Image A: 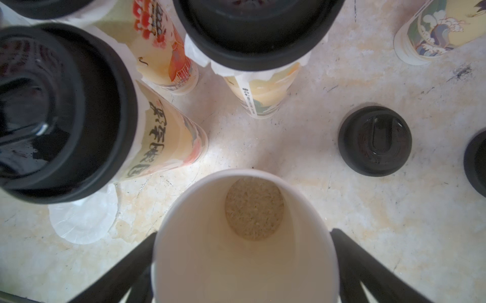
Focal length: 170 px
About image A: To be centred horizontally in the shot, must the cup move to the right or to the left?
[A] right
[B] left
A
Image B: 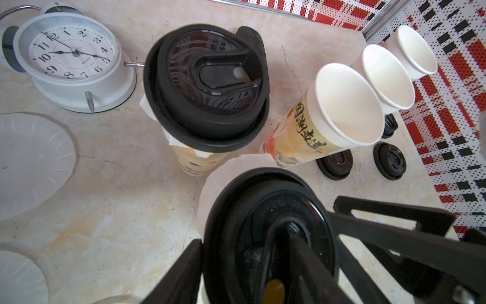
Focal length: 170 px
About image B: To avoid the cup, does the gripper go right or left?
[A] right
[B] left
B
